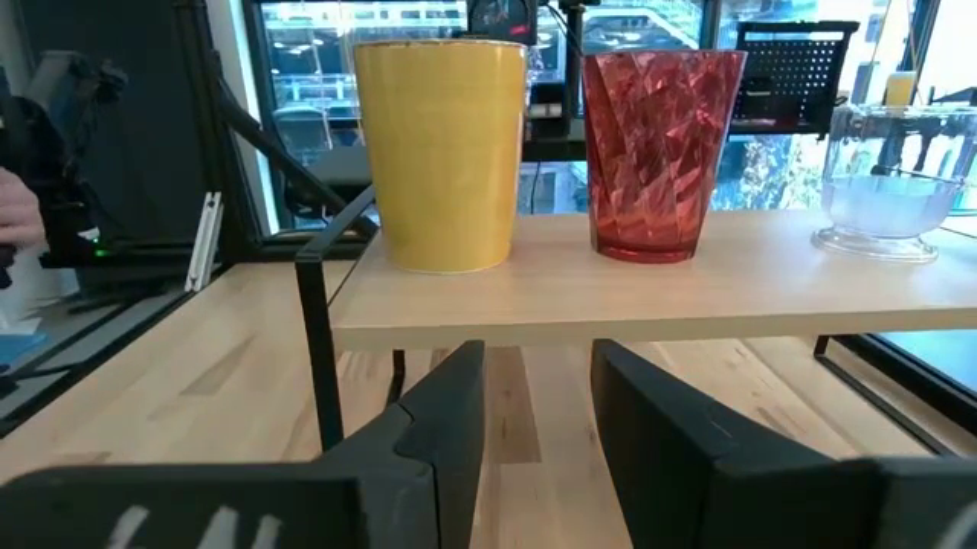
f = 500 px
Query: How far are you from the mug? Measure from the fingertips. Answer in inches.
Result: It's 6.4in.
